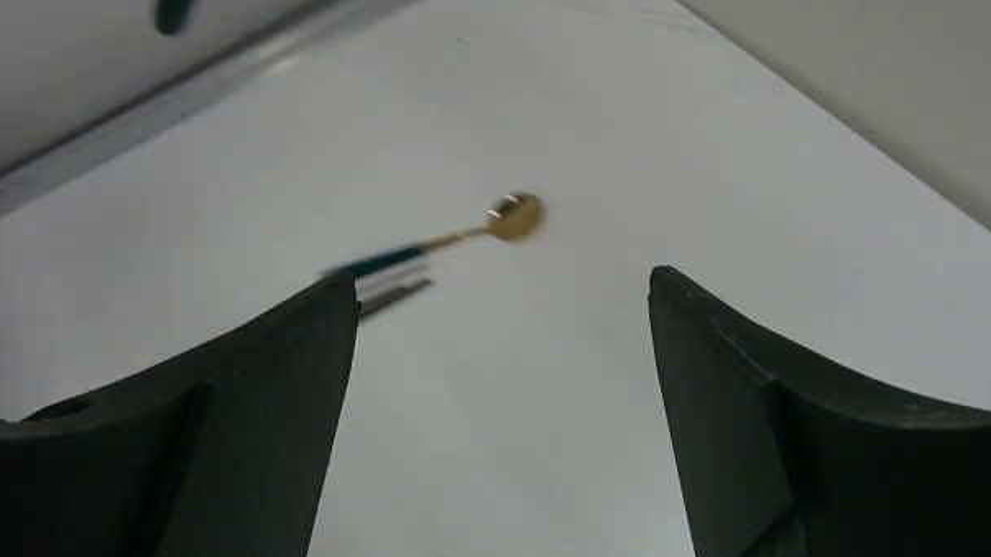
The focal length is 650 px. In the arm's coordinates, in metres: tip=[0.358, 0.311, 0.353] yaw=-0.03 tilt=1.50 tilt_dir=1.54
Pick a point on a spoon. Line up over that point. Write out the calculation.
Spoon: at (515, 216)
Going straight down, the gripper lands at: (530, 530)
Offset right in the image ≈ -0.010 m
Offset up in the image ≈ 0.236 m
Image right, in the arm's axes = (cos(yaw), sin(yaw)) = (cos(-0.03), sin(-0.03)) = (1.000, -0.030)
Image up, in the arm's axes = (-sin(yaw), cos(yaw)) = (0.030, 1.000)
Move = offset right × image right + offset up × image up = -0.010 × (1.000, -0.030) + 0.236 × (0.030, 1.000) = (-0.003, 0.236) m
Goal = tip + move = (0.358, 0.311) + (-0.003, 0.236) = (0.355, 0.547) m
Distance to move = √((-0.003)² + 0.236²) = 0.236 m
Already lined up (within 0.02 m)? 0.236 ≥ 0.02, so no
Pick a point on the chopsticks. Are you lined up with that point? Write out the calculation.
Chopsticks: at (391, 290)
Going straight down, the gripper lands at: (530, 530)
Offset right in the image ≈ -0.107 m
Offset up in the image ≈ 0.172 m
Image right, in the arm's axes = (cos(yaw), sin(yaw)) = (cos(-0.03), sin(-0.03)) = (1.000, -0.030)
Image up, in the arm's axes = (-sin(yaw), cos(yaw)) = (0.030, 1.000)
Move = offset right × image right + offset up × image up = -0.107 × (1.000, -0.030) + 0.172 × (0.030, 1.000) = (-0.102, 0.175) m
Goal = tip + move = (0.358, 0.311) + (-0.102, 0.175) = (0.256, 0.486) m
Distance to move = √((-0.102)² + 0.175²) = 0.203 m
Lined up (within 0.02 m)? 0.203 ≥ 0.02, so no
